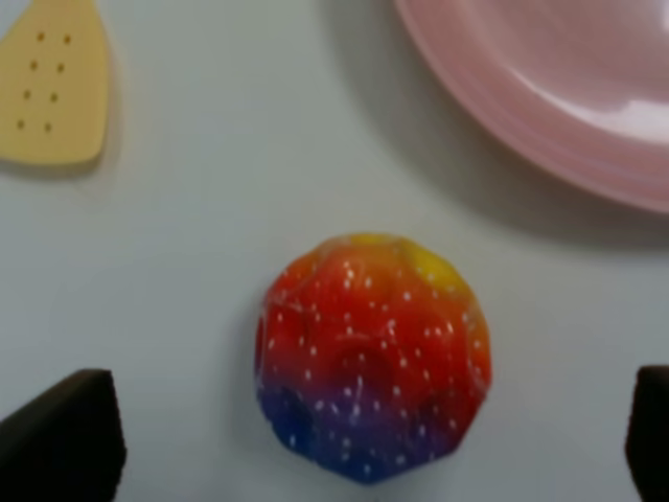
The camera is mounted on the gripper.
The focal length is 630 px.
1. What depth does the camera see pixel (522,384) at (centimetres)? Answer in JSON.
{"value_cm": 20.6}
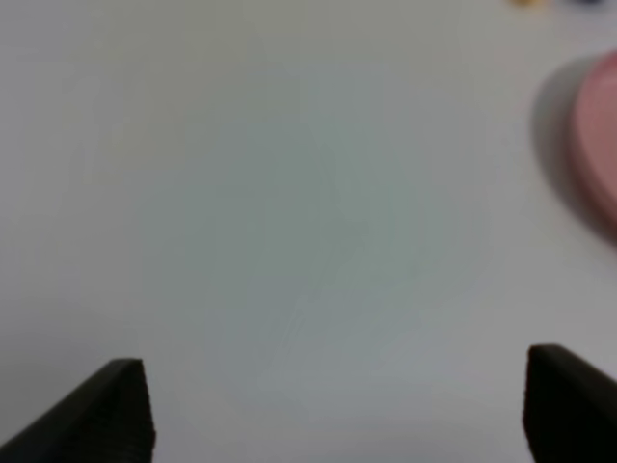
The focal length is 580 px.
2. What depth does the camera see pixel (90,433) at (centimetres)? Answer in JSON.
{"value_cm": 9.7}
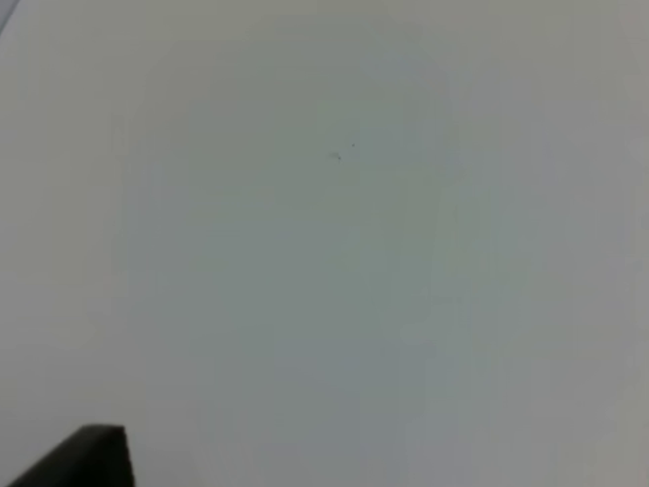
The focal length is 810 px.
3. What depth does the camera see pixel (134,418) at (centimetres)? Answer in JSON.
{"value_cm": 38.9}
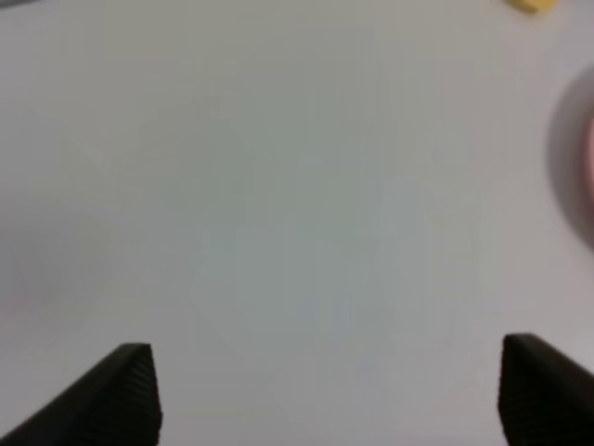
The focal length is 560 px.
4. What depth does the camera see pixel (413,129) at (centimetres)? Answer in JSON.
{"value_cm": 44.7}
